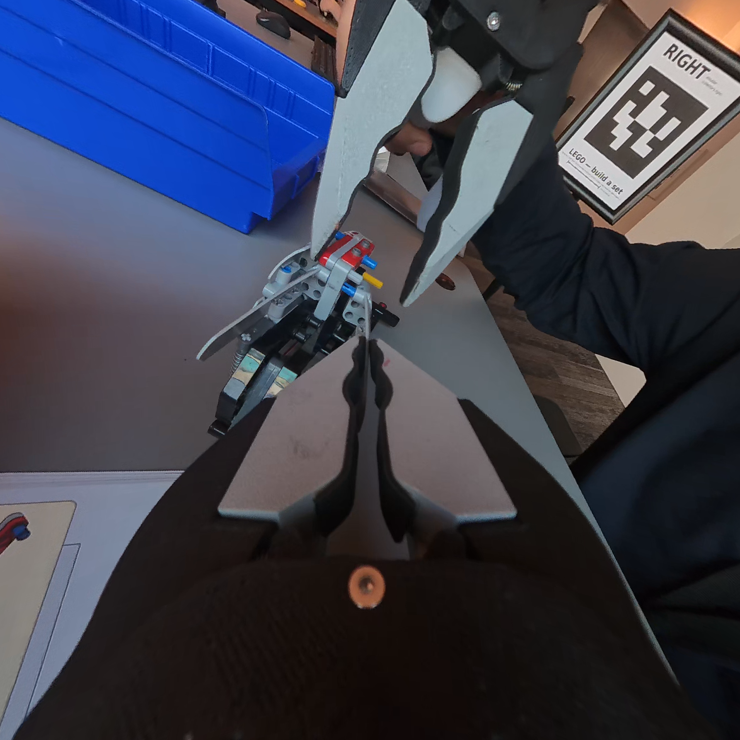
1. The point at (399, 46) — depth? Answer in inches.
Roughly 4.9 inches.
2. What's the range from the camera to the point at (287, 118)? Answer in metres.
Roughly 0.373 metres.
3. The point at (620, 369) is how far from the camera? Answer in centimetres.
Roughly 226.6 centimetres.
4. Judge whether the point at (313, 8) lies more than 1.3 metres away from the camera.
Yes.
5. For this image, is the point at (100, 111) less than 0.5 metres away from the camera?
Yes.
